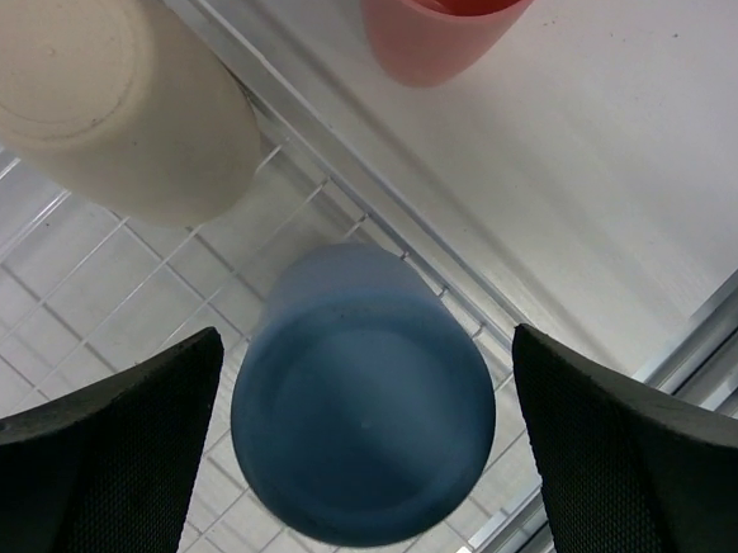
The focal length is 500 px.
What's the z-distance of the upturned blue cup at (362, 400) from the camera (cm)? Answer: 10.9 cm
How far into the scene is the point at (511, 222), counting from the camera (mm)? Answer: 285 mm
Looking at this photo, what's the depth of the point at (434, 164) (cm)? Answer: 28.2 cm
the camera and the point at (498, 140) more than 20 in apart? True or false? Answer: false
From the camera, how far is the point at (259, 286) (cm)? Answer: 27.8 cm
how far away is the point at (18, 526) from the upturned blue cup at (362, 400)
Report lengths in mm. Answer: 63 mm
